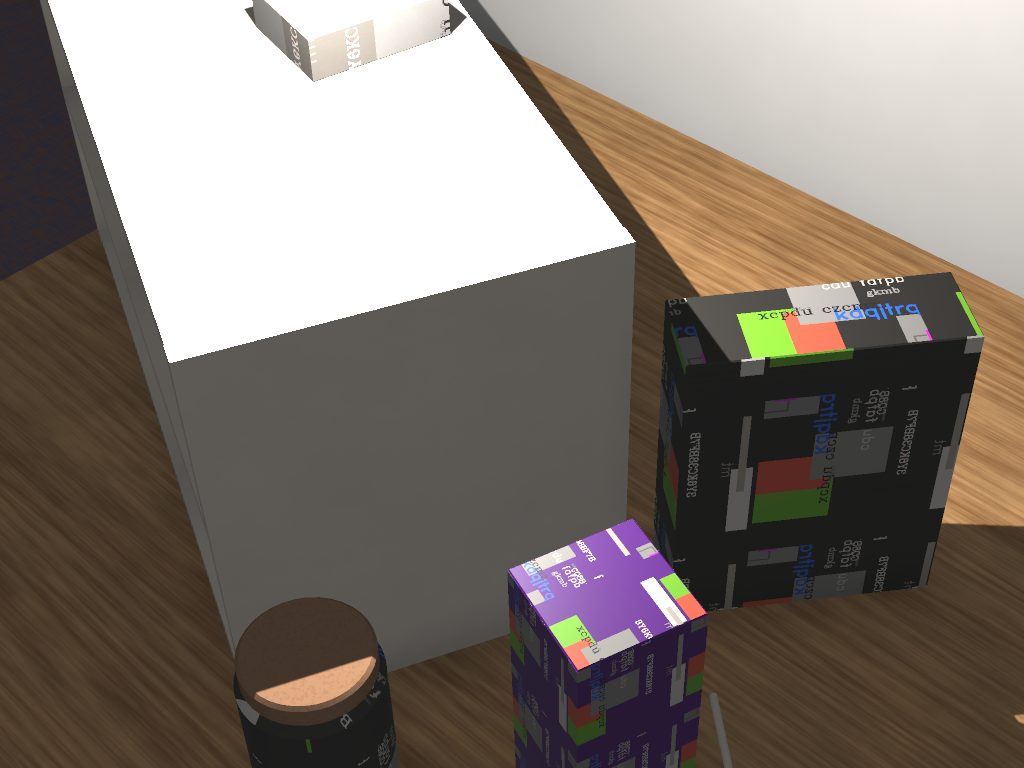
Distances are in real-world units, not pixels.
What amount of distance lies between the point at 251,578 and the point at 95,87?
303mm

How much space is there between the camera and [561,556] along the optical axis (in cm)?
75.1

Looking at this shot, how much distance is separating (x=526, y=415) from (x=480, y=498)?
0.061 metres

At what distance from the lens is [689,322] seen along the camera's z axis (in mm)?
865

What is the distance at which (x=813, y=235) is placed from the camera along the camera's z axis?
1.256 meters

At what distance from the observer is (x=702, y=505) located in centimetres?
91.4

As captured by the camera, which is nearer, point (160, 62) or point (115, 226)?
point (160, 62)

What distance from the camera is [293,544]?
853 millimetres

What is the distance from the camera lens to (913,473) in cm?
91.7

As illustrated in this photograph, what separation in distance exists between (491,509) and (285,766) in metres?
0.188

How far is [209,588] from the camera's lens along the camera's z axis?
100.5 cm

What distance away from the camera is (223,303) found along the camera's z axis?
0.776 meters

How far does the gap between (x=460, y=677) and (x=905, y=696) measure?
0.859ft

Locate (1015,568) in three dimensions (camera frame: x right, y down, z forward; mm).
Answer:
(316, 116, 1000)

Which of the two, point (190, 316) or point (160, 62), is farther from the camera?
point (160, 62)

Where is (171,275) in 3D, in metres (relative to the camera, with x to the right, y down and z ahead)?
(-0.170, -0.054, 0.793)

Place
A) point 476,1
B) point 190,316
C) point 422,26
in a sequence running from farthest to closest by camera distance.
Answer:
point 476,1 → point 422,26 → point 190,316
